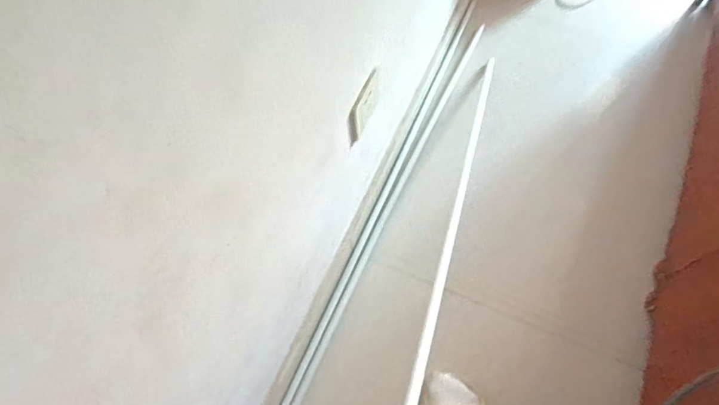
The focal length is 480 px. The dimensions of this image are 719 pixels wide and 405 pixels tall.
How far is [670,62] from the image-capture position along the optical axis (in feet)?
4.20

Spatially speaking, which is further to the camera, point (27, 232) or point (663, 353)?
point (663, 353)

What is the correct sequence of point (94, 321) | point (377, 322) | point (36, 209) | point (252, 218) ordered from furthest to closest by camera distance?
point (377, 322) → point (252, 218) → point (94, 321) → point (36, 209)

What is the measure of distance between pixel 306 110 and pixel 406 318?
1.724 ft

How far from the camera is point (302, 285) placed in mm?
766

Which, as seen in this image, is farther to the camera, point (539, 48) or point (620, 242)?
point (539, 48)

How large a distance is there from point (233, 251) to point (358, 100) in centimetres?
32.9

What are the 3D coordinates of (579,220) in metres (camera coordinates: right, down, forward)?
(0.514, 0.041, 1.114)

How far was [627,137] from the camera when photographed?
3.890ft

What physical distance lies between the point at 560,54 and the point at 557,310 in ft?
2.36

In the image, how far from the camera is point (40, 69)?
22.2cm

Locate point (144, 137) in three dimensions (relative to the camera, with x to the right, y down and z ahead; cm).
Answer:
(-13.2, -4.0, 29.2)

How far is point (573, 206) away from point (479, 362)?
0.44 m

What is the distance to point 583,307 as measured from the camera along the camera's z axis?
3.274 ft

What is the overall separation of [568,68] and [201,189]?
120.7 centimetres

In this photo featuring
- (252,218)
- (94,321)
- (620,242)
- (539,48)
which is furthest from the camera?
(539,48)

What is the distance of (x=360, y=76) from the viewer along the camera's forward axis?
0.68 meters

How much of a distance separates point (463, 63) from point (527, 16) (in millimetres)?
270

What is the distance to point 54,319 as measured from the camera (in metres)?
0.28

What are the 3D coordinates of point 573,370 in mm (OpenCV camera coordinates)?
(413, 324, 919)

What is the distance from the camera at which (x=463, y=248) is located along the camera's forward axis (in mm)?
995

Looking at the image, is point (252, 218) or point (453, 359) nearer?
point (252, 218)

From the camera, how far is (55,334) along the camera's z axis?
0.28m
